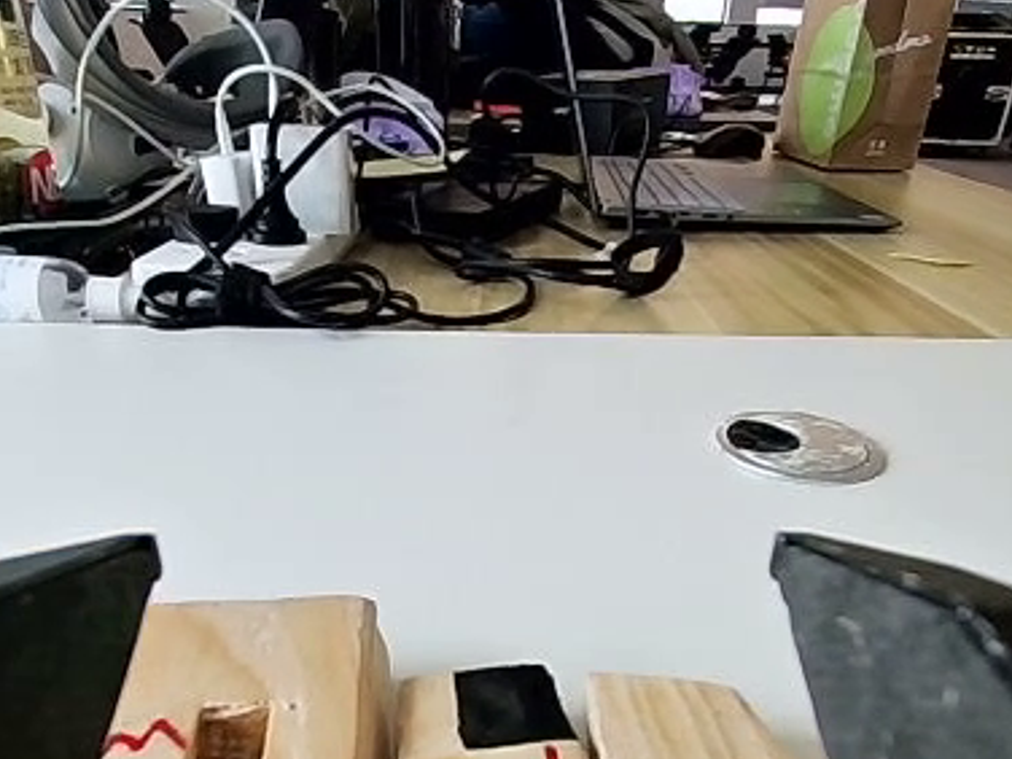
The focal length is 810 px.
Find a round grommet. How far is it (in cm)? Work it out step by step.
Position in the image: (803, 448)
Edge pixels: (719, 438), (884, 456)
Apparent size = √((884 − 719)² + (456 − 438)²) = 166 px
Real size ≈ 5.9 cm
Depth = focal length × real size / apparent size = 810 × 5.9 / 166 = 28.8 cm
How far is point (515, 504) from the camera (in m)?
0.27
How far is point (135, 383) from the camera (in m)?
0.35
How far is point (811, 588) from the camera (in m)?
0.09
